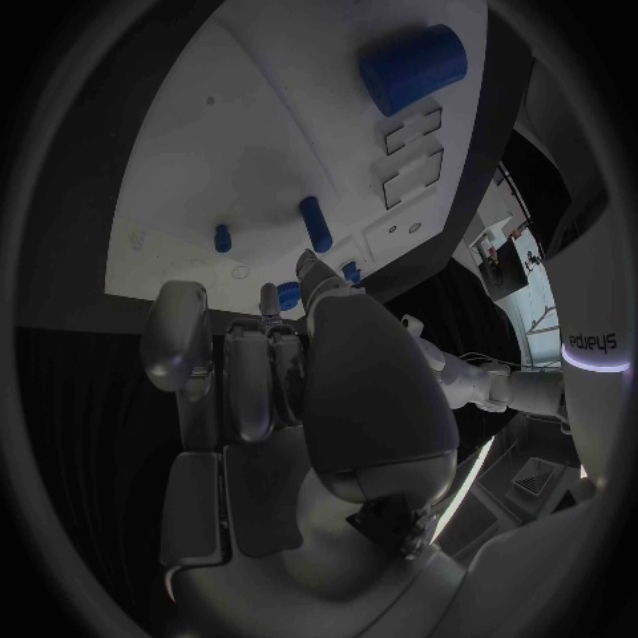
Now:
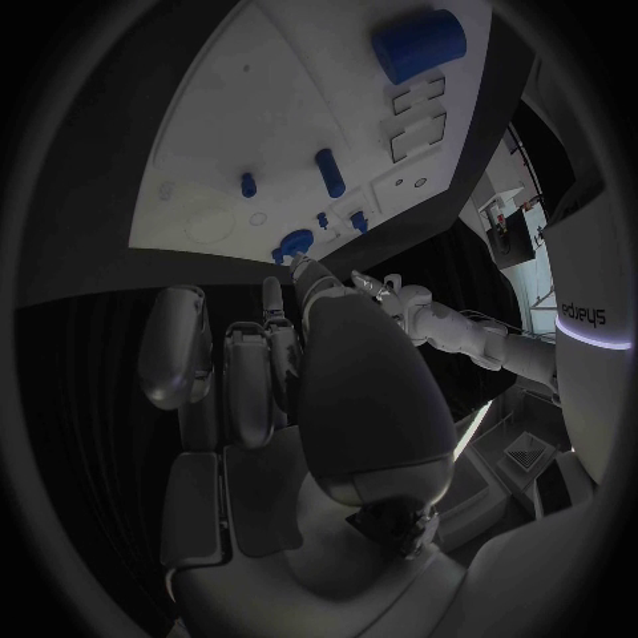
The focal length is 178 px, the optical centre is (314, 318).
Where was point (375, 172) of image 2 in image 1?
[367, 220]
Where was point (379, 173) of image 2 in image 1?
[371, 221]
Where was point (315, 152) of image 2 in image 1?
[299, 201]
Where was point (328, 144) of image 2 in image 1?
[313, 191]
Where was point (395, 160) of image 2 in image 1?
[388, 206]
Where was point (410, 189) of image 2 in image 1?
[404, 235]
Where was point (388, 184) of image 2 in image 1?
[381, 231]
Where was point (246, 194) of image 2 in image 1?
[219, 249]
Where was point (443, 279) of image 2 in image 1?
[438, 319]
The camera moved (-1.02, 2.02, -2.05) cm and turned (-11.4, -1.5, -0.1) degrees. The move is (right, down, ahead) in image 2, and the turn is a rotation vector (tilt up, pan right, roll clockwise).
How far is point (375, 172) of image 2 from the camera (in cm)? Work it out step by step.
In image 1: (367, 220)
Lens distortion: too large to triangulate
Depth by eye ≈ 20.5 cm
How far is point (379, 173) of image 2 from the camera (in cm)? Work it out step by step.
In image 1: (371, 221)
Lens distortion: too large to triangulate
Depth by eye ≈ 21.0 cm
